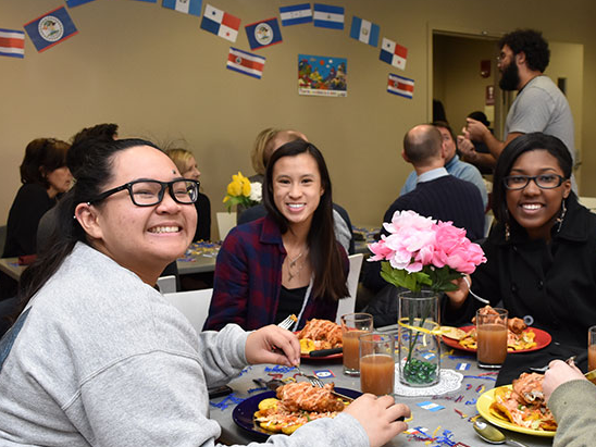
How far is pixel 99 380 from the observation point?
3.84 ft

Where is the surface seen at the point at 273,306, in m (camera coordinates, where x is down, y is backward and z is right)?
(0.28, -2.51, -0.08)

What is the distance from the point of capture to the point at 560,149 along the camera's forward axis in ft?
7.58

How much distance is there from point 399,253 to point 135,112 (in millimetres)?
3809

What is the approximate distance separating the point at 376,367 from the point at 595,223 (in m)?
1.02

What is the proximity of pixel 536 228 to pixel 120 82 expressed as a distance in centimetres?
350

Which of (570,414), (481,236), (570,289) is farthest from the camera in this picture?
(481,236)

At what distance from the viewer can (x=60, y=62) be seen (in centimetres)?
485

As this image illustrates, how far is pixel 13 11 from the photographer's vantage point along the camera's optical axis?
467 centimetres

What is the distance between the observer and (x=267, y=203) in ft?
8.59

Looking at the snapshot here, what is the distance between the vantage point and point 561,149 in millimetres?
2304

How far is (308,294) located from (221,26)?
11.0 ft

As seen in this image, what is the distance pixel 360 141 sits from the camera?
6.21 metres

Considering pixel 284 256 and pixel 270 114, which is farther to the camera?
pixel 270 114

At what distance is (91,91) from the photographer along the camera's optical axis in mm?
4970

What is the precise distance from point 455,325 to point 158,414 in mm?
1376

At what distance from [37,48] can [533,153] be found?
3533 mm

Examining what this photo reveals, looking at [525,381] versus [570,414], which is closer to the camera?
[570,414]

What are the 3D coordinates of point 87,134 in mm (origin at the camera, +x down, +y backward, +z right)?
(-522, -4448, -1232)

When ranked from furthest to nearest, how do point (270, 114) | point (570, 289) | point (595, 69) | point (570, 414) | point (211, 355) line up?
point (595, 69), point (270, 114), point (570, 289), point (211, 355), point (570, 414)

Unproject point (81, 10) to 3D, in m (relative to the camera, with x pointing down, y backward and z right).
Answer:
(-1.36, -4.88, -1.38)

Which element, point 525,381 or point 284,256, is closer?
point 525,381

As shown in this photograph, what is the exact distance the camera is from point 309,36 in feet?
19.0
